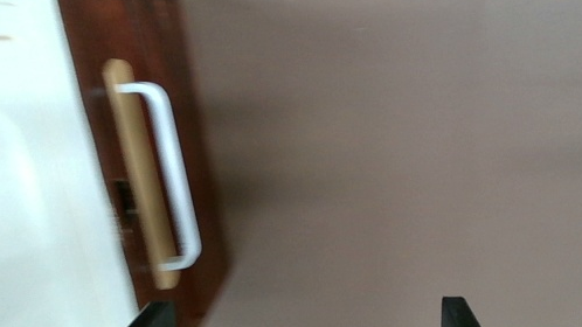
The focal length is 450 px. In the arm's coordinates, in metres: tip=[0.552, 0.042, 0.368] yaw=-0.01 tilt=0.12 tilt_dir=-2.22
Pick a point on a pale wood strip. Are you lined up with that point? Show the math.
Pale wood strip: pixel (138, 167)
Spot straight below the gripper: (349, 100)
Gap right in the picture ≈ -0.170 m
Gap up in the picture ≈ -0.027 m
Picture right, in the arm's axes = (cos(yaw), sin(yaw)) = (cos(-0.01), sin(-0.01)) = (1.000, -0.010)
Picture up, in the arm's axes = (-sin(yaw), cos(yaw)) = (0.010, 1.000)
Move = gap right * picture right + gap up * picture up = -0.170 * (1.000, -0.010) + (-0.027) * (0.010, 1.000) = (-0.170, -0.025) m
New position = tip + move = (0.552, 0.042) + (-0.170, -0.025) = (0.382, 0.017) m
Distance to move = sqrt((-0.170)^2 + (-0.025)^2) = 0.172 m
Lined up (within 0.02 m)? 0.172 >= 0.02, so no
